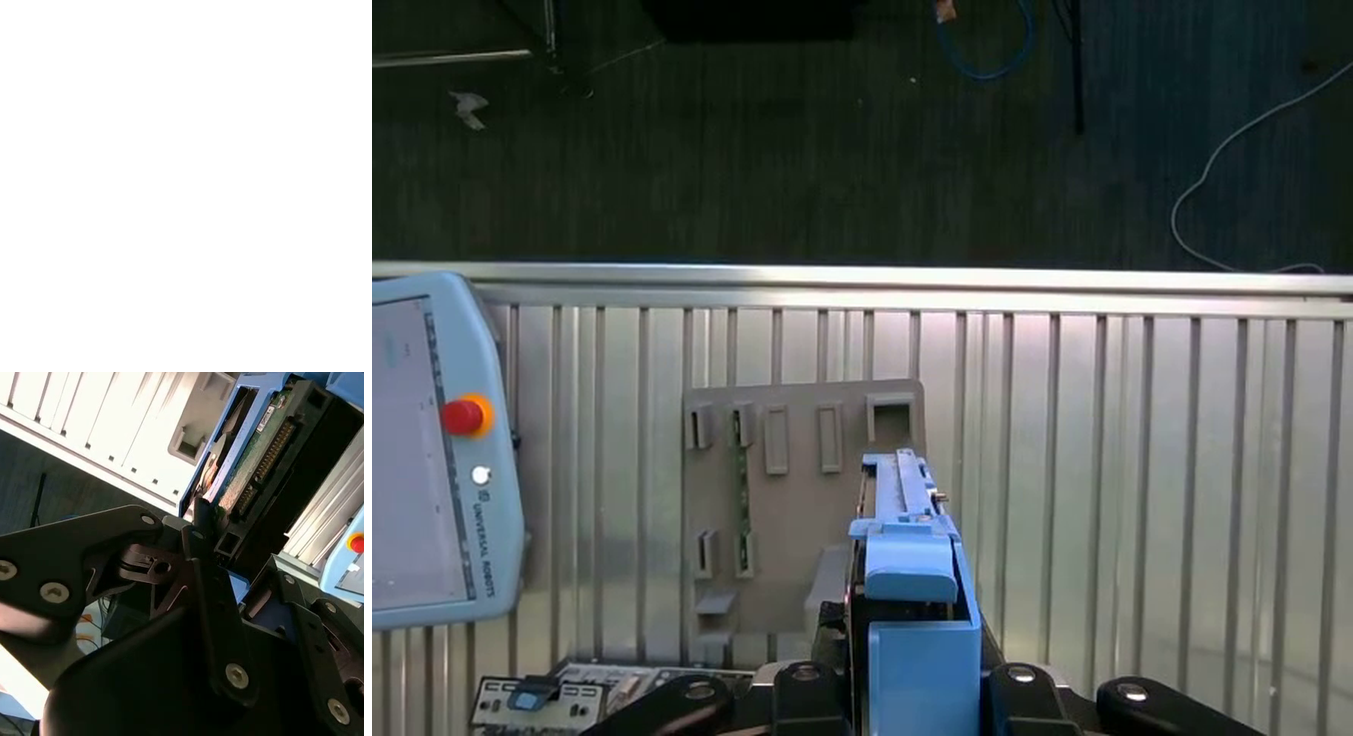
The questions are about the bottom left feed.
line length the disk at (267, 448) to the point at (91, 567) ... 8 cm
depth at the disk at (267, 448) ... 11 cm
far object the point at (229, 479) vs the point at (147, 565) ... the point at (229, 479)
the point at (89, 592) distance from the point at (2, 669) ... 3 cm
depth at the point at (2, 669) ... 7 cm
